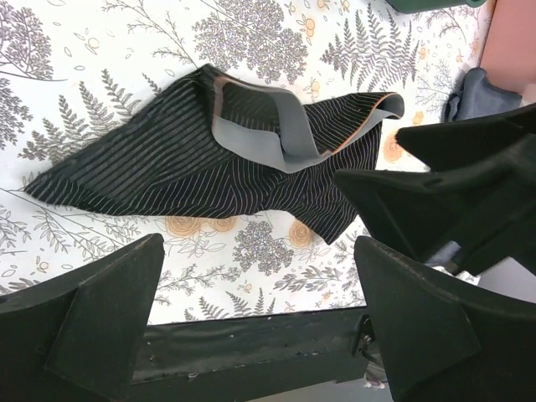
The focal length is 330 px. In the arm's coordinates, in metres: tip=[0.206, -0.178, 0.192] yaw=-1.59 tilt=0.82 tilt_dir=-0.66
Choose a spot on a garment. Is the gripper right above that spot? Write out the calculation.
Garment: pixel (162, 163)
Spot straight below the gripper: (163, 187)
Offset right in the image ≈ 0.001 m
Offset up in the image ≈ 0.019 m
Image right, in the arm's axes = (cos(yaw), sin(yaw)) = (cos(-1.59), sin(-1.59)) = (-0.019, -1.000)
Image up, in the arm's axes = (-sin(yaw), cos(yaw)) = (1.000, -0.019)
Move = offset right × image right + offset up × image up = 0.001 × (-0.019, -1.000) + 0.019 × (1.000, -0.019) = (0.019, -0.001) m
New position = tip + move = (0.206, -0.178) + (0.019, -0.001) = (0.225, -0.179) m
Distance to move = √(0.019² + (-0.001)²) = 0.019 m
Lined up (within 0.02 m)? 0.019 < 0.02, so yes
